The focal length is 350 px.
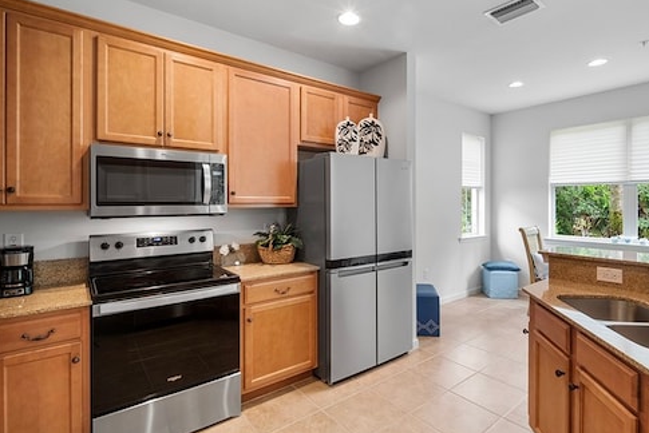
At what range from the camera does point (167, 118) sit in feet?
8.03

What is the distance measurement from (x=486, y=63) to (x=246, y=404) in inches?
147

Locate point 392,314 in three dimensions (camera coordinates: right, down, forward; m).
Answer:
(0.63, 0.88, 3.09)

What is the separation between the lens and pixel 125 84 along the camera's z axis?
2.32 m

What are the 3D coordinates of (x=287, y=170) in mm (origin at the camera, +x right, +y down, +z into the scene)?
(-292, -386, 2946)

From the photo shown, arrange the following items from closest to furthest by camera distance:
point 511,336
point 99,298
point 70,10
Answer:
point 99,298, point 70,10, point 511,336

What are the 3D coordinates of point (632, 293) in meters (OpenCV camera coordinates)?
(1.70, 0.42, 1.77)

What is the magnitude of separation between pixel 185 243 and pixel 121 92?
1081 millimetres

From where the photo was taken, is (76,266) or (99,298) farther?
(76,266)

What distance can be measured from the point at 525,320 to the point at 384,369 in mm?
2190

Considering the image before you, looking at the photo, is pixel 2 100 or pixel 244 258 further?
pixel 244 258

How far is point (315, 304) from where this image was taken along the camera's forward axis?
9.23ft

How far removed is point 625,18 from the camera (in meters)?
2.44

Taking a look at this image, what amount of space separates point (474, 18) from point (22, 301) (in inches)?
134

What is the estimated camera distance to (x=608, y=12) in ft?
7.83

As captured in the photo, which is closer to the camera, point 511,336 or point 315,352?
point 315,352

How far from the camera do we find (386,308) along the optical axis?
3.04 m

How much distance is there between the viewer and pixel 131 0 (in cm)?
257

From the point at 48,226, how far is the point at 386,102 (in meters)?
2.82

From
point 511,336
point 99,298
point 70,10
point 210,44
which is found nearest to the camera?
point 99,298

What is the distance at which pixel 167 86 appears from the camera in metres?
2.44

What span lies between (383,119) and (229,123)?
1.52m

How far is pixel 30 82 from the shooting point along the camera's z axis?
208cm
